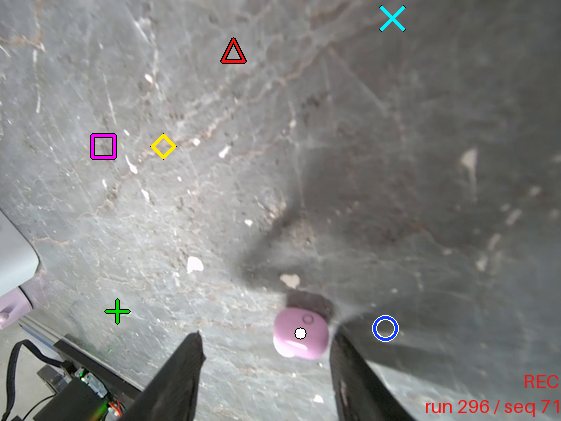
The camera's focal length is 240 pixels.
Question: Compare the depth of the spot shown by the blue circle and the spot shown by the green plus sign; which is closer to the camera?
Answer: The nearer one is the spot shown by the blue circle.

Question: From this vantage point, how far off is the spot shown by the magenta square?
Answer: That's 10.5 cm.

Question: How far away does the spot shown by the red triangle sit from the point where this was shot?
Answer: That's 6.5 cm.

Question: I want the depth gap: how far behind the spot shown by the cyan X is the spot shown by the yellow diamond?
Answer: The spot shown by the yellow diamond is 4.0 cm farther back.

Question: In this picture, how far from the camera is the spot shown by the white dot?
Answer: Close to 8.9 cm.

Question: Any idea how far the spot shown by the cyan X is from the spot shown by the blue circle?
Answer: It's about 8.5 cm.

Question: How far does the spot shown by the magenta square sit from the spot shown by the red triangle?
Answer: Somewhere around 8.1 cm.

